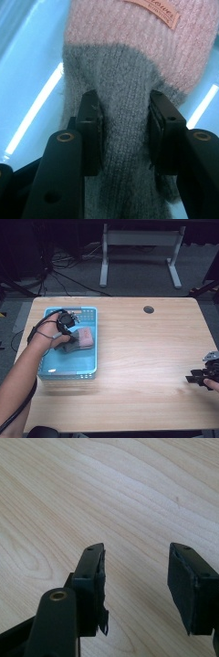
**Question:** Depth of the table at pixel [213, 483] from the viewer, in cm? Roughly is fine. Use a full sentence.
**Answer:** In camera coordinates, the table at pixel [213, 483] has a depth of 15 centimetres.

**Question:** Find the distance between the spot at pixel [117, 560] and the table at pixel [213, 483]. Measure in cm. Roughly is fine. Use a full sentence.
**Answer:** The direct distance between the spot at pixel [117, 560] and the table at pixel [213, 483] works out to 9 centimetres.

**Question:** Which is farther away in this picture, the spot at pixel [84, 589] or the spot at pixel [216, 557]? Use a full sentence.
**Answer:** Of the spot at pixel [84, 589] and the spot at pixel [216, 557], the one with the larger depth is the spot at pixel [216, 557].

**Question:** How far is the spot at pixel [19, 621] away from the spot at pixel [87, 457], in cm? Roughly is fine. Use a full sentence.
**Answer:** The straight-line distance between the spot at pixel [19, 621] and the spot at pixel [87, 457] is 14 centimetres.

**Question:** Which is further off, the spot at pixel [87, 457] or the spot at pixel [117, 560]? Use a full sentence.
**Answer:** Of the spot at pixel [87, 457] and the spot at pixel [117, 560], the one sitting further away is the spot at pixel [87, 457].

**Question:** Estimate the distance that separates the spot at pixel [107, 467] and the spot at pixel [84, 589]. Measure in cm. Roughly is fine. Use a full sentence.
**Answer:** The segment joining the spot at pixel [107, 467] and the spot at pixel [84, 589] has a length of 13 centimetres.

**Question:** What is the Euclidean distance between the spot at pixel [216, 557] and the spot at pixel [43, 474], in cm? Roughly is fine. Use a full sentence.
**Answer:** The actual distance between the spot at pixel [216, 557] and the spot at pixel [43, 474] is close to 15 centimetres.

